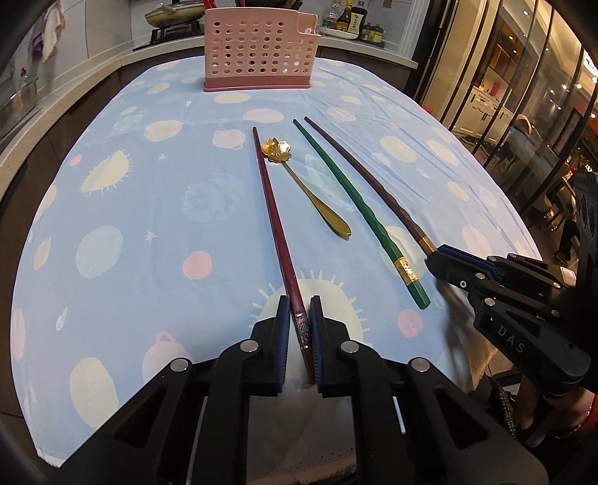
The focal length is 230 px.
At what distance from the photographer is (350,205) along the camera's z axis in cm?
18.1

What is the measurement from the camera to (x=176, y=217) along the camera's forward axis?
150mm

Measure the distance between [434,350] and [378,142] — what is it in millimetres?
236

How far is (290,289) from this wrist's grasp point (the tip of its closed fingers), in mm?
9

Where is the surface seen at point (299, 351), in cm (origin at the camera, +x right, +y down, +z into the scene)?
(0.0, 5.9, 11.4)

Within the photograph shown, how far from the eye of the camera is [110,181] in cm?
15.9

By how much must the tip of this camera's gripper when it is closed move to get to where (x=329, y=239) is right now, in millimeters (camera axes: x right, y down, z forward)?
(21, -37, 28)

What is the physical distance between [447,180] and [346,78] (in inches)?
14.20

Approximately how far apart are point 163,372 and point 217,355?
48 mm

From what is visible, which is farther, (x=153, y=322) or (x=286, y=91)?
(x=286, y=91)

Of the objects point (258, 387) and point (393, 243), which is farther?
point (393, 243)

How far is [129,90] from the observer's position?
30.5cm

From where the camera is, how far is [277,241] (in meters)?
0.149

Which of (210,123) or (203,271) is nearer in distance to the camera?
(203,271)

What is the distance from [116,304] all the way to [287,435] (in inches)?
4.92

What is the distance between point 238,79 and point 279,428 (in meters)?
0.416

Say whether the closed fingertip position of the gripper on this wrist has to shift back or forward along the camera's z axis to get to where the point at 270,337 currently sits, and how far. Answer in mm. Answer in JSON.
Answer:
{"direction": "back", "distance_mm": 43}

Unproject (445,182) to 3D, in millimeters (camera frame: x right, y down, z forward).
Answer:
(179, -73, 235)

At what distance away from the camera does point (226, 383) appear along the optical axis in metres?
0.058

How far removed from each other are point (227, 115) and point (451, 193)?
0.285 m

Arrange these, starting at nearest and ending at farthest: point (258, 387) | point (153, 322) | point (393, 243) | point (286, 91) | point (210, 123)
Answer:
point (258, 387) → point (153, 322) → point (393, 243) → point (210, 123) → point (286, 91)

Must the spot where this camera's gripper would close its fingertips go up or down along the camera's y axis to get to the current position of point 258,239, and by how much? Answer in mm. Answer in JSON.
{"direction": "up", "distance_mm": 37}

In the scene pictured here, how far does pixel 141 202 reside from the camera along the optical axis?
152 millimetres

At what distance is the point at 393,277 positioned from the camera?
0.488ft

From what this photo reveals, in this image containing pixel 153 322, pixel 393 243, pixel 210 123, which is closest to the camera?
pixel 153 322

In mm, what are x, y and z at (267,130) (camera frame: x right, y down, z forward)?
(-36, -122, 229)

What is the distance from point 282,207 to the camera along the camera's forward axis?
0.169 metres
